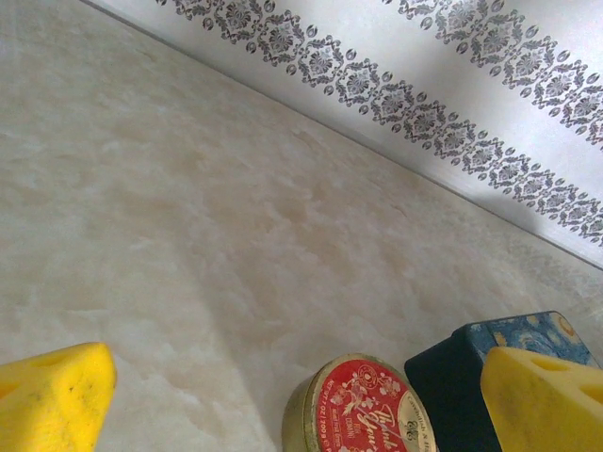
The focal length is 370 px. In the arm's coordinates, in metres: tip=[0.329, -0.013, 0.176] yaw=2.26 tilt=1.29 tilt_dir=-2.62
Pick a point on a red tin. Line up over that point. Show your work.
Red tin: at (363, 407)
Spot straight below the gripper: below the image
Error right in the image: about 0.118 m
Error up in the image: about 0.047 m
Image right, in the arm's axes = (cos(yaw), sin(yaw)) = (cos(2.26), sin(2.26)) = (-0.636, 0.772)
Image up, in the arm's axes = (-sin(yaw), cos(yaw)) = (-0.772, -0.636)
Move = error right * image right + error up * image up = 0.118 * (-0.636, 0.772) + 0.047 * (-0.772, -0.636) = (-0.111, 0.061) m
Goal = tip + move = (0.329, -0.013) + (-0.111, 0.061) = (0.218, 0.048) m
Distance to move = sqrt((-0.111)^2 + 0.061^2) = 0.127 m
Lined up before the move (within 0.02 m)? 0.127 >= 0.02, so no
